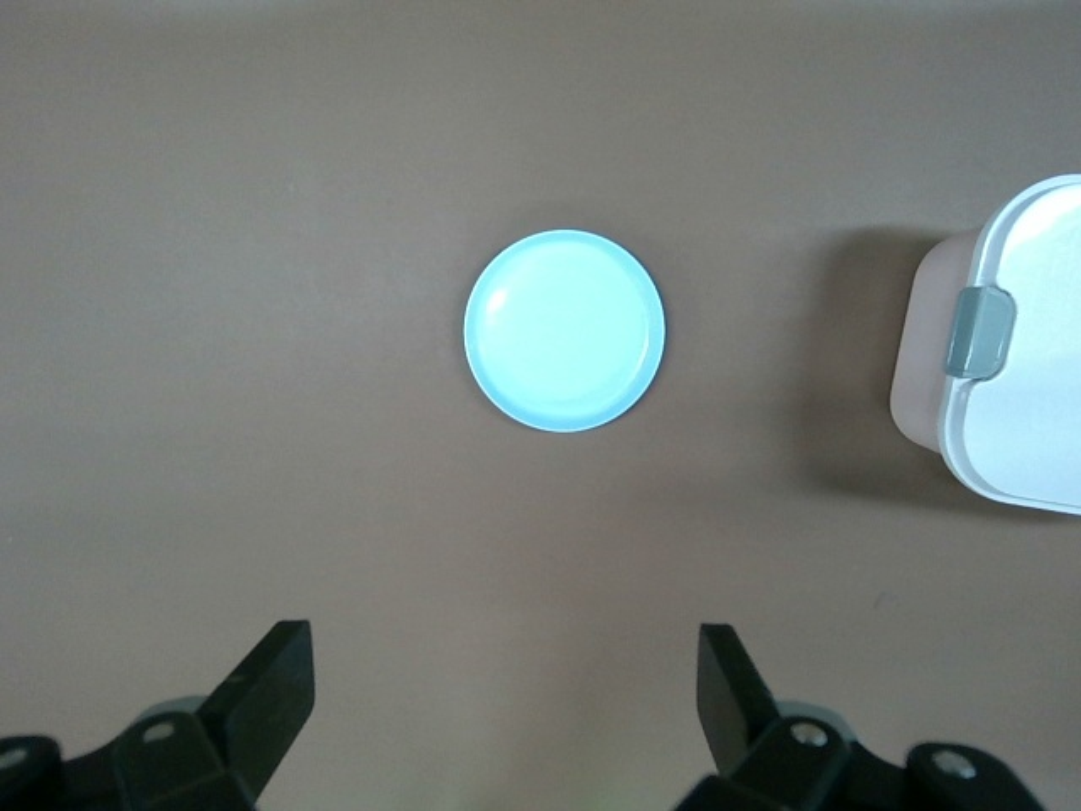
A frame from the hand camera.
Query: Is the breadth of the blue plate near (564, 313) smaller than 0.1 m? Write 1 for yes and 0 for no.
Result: 0
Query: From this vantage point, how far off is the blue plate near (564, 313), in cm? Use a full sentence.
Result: The blue plate near (564, 313) lies at roughly 61.1 cm from the camera.
